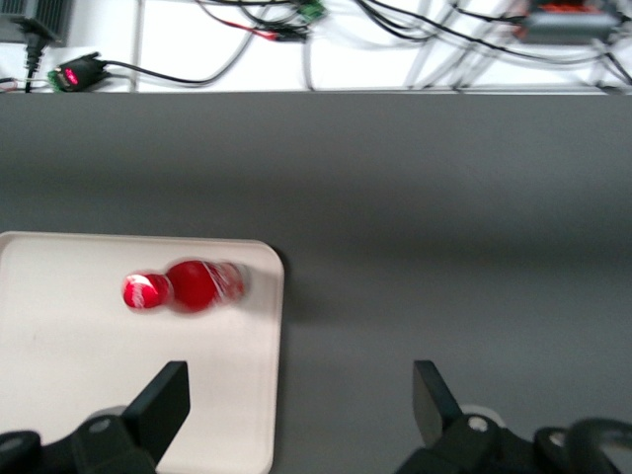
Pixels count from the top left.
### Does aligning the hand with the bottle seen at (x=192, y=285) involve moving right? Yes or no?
No

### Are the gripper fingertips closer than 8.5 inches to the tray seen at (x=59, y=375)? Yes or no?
No

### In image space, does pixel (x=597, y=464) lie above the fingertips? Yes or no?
No.

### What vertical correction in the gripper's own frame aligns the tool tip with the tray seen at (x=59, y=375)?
Move 15.2 centimetres down.

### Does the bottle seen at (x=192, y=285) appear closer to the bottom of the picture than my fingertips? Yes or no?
No.

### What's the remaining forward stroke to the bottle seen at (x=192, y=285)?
Around 16.1 centimetres forward.

